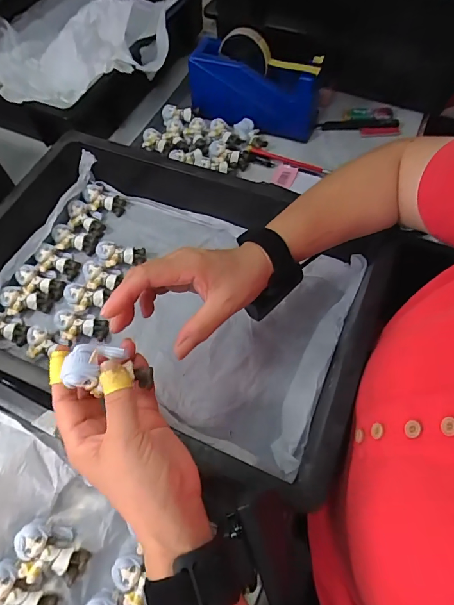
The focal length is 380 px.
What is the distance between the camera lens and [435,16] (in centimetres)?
45.1

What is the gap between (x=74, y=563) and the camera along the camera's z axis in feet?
1.083

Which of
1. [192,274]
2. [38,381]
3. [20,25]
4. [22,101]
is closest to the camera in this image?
[192,274]

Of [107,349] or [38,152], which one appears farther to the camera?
[38,152]

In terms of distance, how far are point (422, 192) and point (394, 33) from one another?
0.284 m

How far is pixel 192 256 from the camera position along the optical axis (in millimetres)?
308

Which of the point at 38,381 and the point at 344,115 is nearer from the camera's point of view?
the point at 38,381

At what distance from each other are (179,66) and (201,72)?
0.110 meters

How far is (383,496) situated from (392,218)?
0.825 feet

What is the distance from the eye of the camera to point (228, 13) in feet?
1.796

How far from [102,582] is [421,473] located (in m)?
0.289

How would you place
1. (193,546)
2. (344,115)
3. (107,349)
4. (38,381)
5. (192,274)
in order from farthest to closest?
(344,115)
(38,381)
(192,274)
(107,349)
(193,546)

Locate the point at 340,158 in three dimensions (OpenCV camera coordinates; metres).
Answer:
(0.171, -0.216, 0.573)

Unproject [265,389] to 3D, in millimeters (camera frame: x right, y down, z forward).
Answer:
(43, 96, 423)

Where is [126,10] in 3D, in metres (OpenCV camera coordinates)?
(-0.146, -0.426, 0.557)

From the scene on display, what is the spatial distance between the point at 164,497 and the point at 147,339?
243mm

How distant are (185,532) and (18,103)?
0.563 meters

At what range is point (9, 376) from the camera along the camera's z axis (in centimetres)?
35.8

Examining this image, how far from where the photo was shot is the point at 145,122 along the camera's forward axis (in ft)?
2.066

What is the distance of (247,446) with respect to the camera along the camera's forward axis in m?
0.395

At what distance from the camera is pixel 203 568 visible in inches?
8.69

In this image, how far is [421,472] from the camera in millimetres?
234

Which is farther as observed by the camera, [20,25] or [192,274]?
[20,25]
